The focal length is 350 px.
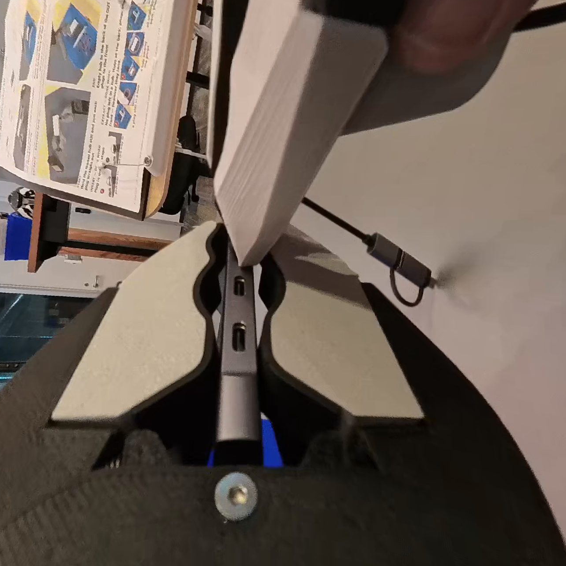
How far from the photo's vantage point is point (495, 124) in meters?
0.230

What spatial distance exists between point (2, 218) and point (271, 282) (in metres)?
1.840

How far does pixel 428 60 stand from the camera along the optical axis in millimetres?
59

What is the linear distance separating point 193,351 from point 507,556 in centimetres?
5.6

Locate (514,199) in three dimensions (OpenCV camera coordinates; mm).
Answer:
(131, -50, 220)

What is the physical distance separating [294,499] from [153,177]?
0.423 metres

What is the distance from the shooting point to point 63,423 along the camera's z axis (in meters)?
0.060

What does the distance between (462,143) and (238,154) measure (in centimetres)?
23.1

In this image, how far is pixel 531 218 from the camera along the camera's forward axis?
8.36 inches

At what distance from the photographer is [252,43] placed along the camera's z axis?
2.29 inches

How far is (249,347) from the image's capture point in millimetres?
78

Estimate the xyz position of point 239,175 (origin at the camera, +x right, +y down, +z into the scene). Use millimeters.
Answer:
(-10, -24, 74)

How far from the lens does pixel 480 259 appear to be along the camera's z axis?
236 millimetres

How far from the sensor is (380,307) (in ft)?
0.298

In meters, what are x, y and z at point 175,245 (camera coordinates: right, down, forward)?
(-0.034, -0.012, 0.105)

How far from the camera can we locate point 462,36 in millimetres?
55
